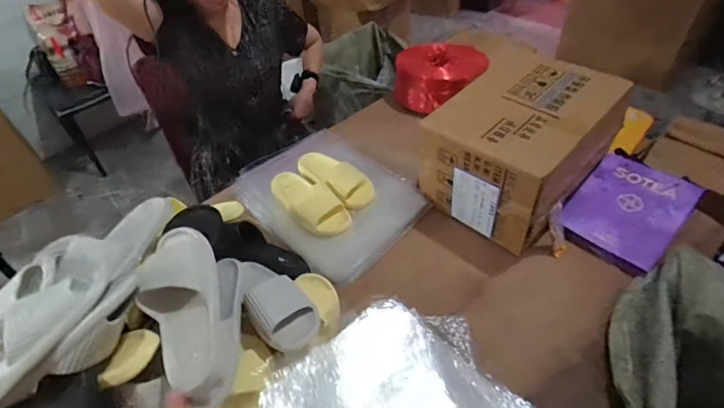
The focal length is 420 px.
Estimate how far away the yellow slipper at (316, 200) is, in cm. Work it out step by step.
Opposite edges: (280, 173), (340, 233)
True size parallel to the image plane ≈ 21.4 cm
Apparent size = √((340 − 280)² + (233 − 173)²) = 85 px
Depth = focal length × true size / apparent size = 420 × 21.4 / 85 = 105.7 cm
